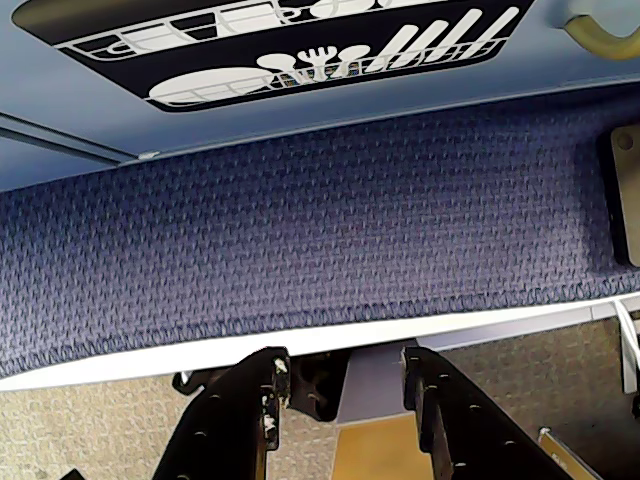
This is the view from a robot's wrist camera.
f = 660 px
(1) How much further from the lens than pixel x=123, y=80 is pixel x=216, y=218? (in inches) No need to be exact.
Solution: Approximately 4 inches.
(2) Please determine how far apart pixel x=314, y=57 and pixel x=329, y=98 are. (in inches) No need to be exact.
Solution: Somewhere around 2 inches.
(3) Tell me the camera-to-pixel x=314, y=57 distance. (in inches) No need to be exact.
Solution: About 8 inches from the camera.
